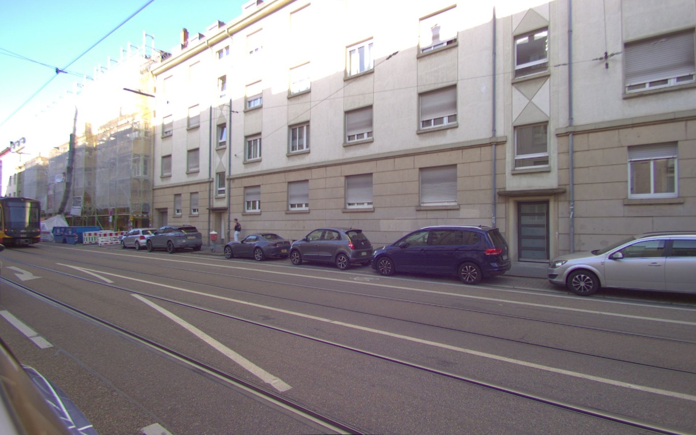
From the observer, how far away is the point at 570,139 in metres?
12.1

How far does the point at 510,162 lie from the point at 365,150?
6.61 m

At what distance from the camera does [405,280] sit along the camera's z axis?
11.2 m

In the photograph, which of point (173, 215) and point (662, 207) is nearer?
point (662, 207)

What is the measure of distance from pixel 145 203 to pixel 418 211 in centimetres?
2625

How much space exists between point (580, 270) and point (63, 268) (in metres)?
16.3

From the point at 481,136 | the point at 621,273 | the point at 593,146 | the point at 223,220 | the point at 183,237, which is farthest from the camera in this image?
the point at 223,220

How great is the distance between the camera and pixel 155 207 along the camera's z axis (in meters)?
30.9

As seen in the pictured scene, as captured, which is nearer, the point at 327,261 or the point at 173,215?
the point at 327,261

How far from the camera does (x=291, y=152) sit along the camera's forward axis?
20974 mm

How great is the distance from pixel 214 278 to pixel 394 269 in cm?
562

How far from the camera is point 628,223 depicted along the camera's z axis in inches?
442

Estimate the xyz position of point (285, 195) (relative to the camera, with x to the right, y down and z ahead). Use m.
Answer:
(-3.33, -1.18, 20.92)

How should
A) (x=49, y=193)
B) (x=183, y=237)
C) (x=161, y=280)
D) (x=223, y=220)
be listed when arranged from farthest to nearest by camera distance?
(x=49, y=193) → (x=223, y=220) → (x=183, y=237) → (x=161, y=280)

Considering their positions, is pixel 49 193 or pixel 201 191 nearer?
pixel 201 191

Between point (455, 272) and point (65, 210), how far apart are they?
44.8 meters

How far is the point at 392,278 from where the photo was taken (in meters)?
11.5

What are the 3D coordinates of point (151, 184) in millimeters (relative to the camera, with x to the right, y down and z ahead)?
(-16470, -2667, 31128)

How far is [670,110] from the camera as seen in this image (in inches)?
422

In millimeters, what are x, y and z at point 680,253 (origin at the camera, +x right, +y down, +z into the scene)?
(7225, 772, 7726)

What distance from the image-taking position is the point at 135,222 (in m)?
32.9

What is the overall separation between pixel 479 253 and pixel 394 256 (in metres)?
2.67

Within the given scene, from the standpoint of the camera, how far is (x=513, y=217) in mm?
13294
